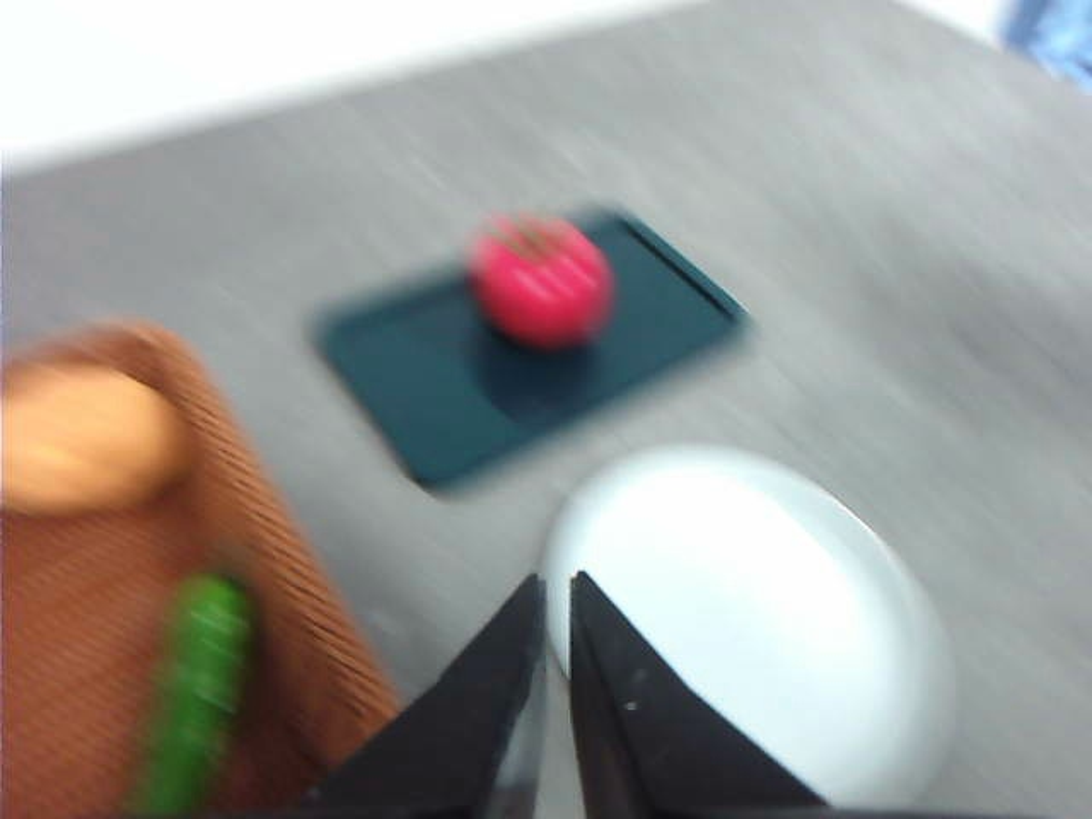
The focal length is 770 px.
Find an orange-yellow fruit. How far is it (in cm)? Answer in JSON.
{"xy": [86, 435], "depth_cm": 36.6}
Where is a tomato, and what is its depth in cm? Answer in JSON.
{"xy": [541, 284], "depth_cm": 47.7}
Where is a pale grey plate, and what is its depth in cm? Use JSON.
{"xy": [751, 623], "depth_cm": 39.5}
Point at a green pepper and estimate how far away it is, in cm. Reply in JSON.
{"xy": [197, 691], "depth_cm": 32.1}
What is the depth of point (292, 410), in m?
0.47
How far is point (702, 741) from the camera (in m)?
0.08
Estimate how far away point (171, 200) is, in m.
0.60
